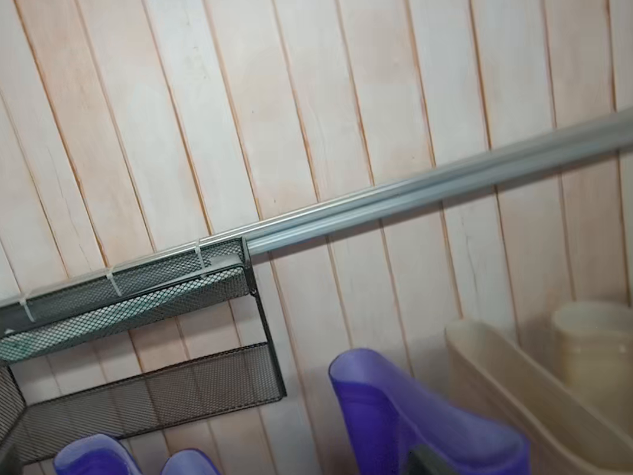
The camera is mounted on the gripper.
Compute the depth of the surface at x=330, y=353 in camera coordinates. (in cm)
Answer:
54.7 centimetres.
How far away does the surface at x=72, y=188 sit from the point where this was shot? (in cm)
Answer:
42.2 centimetres.
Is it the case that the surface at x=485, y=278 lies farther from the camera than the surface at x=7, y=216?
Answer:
Yes.
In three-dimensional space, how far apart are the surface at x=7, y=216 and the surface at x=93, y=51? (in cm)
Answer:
21.3 centimetres.
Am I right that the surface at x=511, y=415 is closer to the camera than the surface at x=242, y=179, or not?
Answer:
Yes.
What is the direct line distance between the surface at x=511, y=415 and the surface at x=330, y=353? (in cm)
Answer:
25.1 centimetres.
